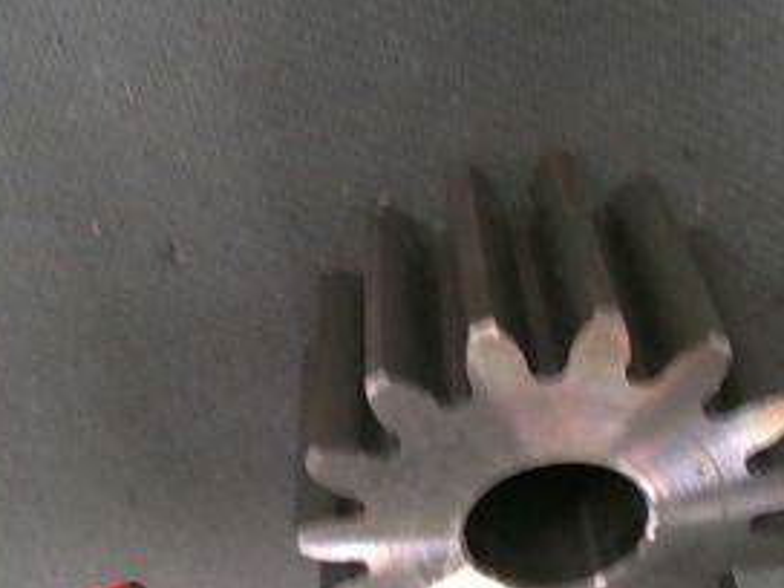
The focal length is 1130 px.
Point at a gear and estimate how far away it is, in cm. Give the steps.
Position in the image: (546, 448)
Edges: (295, 543), (723, 329)
Size in the image = √((723 − 295)² + (543 − 329)²) = 479 px
Real size ≈ 3.7 cm
Distance = focal length × real size ÷ size in the image = 1130 × 3.7 ÷ 479 = 8.7 cm
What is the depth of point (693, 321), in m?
0.081
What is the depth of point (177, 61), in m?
0.090
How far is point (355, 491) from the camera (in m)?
0.086
